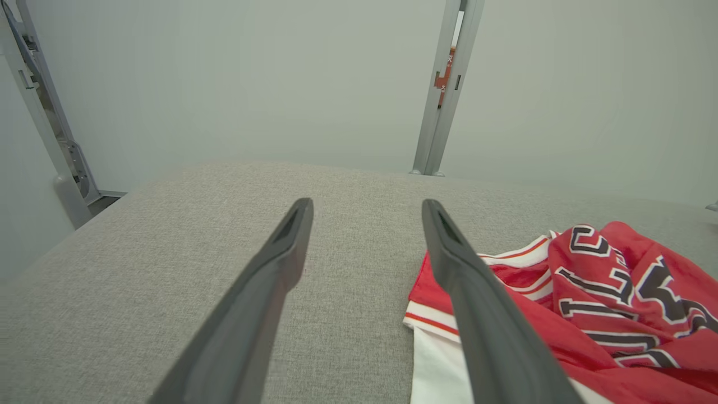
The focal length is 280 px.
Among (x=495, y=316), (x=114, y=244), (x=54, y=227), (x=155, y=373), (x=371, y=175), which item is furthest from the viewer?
(x=54, y=227)

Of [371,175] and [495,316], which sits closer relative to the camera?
[495,316]

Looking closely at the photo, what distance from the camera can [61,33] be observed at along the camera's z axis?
60.0cm

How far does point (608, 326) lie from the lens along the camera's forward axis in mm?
170

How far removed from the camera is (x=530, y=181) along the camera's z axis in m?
0.79

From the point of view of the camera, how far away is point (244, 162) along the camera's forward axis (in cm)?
45.2

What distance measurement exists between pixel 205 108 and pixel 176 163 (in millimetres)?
197

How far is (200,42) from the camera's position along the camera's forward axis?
0.62 m

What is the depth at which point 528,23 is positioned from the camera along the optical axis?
23.39 inches

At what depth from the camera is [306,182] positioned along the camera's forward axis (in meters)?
0.39

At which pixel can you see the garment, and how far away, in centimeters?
[606, 292], 17.6 centimeters

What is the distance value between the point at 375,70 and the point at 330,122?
6.60 inches

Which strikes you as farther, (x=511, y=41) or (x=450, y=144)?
(x=450, y=144)

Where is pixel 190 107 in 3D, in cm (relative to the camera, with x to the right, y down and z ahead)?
(-43.2, -22.2, 69.3)

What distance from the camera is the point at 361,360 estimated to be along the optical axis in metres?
0.19

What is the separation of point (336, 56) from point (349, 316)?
592 millimetres

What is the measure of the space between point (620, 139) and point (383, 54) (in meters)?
0.69

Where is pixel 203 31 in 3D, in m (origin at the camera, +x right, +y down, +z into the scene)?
(-0.354, -0.370, 0.607)
